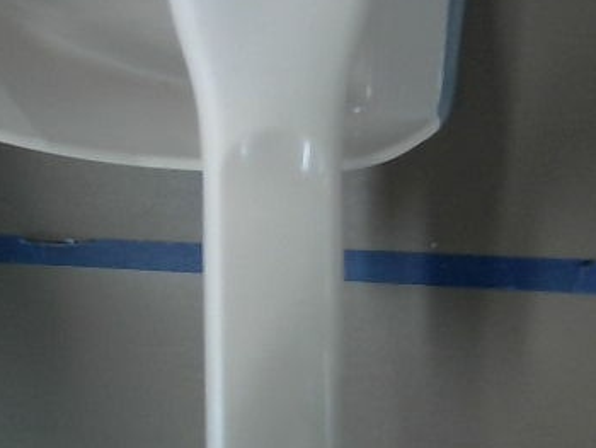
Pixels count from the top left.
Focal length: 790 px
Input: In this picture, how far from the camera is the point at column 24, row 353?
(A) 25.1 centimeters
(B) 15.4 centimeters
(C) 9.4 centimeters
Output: A
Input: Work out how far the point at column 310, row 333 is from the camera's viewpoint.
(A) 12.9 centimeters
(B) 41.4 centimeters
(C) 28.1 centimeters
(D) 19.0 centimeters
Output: A
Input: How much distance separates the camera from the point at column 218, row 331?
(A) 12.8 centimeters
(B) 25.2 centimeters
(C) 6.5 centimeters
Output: A
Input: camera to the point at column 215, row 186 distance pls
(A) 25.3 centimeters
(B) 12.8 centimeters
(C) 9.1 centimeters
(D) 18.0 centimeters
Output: B
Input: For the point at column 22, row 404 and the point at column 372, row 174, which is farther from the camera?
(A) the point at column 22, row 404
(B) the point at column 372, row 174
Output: A
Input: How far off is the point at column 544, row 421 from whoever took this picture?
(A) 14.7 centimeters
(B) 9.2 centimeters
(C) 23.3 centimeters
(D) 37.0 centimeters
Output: C
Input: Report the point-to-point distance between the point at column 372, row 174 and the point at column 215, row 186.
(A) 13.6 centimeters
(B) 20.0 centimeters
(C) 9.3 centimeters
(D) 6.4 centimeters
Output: C
